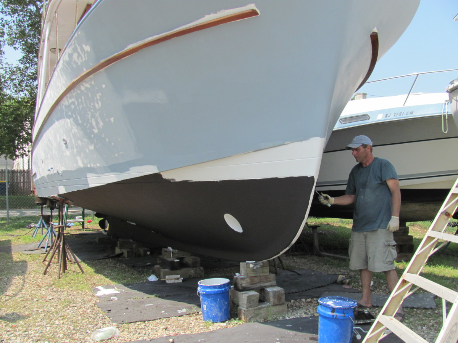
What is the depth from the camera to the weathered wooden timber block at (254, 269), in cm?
305.7
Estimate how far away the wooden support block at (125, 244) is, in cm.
563.7
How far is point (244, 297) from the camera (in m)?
2.842
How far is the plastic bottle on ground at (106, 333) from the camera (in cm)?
255.5
